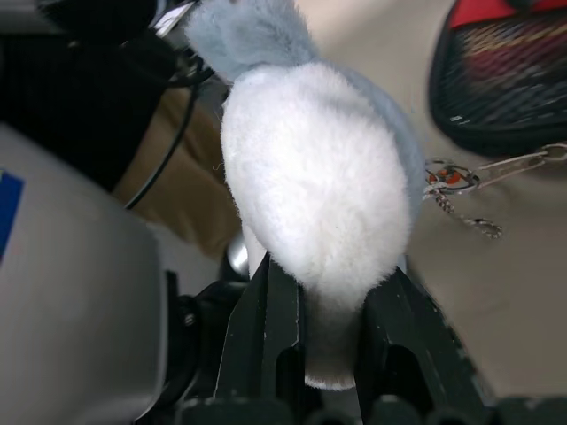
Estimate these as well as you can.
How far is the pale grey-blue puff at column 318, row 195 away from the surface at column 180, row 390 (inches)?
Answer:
Roughly 7.7 in.
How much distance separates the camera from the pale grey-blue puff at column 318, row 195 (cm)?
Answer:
Roughly 6.4 cm.
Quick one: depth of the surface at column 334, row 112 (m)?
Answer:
Roughly 0.066 m.
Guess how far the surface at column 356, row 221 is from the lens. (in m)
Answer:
Roughly 0.062 m.
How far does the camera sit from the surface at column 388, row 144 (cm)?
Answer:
Roughly 6.3 cm.
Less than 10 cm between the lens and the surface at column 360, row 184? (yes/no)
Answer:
Yes.
